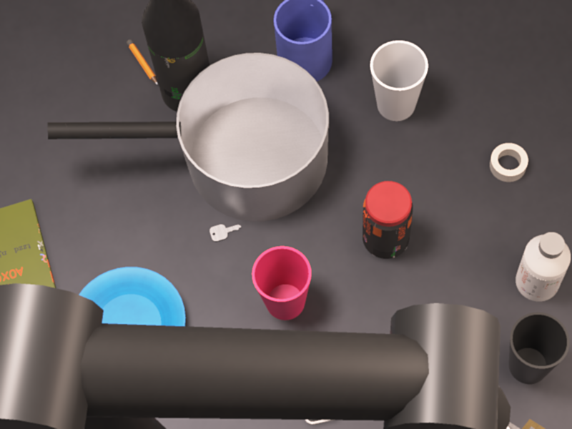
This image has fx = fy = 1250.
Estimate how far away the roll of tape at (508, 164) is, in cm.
177.6
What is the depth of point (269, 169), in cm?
172.5
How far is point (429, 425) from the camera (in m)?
1.024
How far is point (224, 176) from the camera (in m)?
1.723
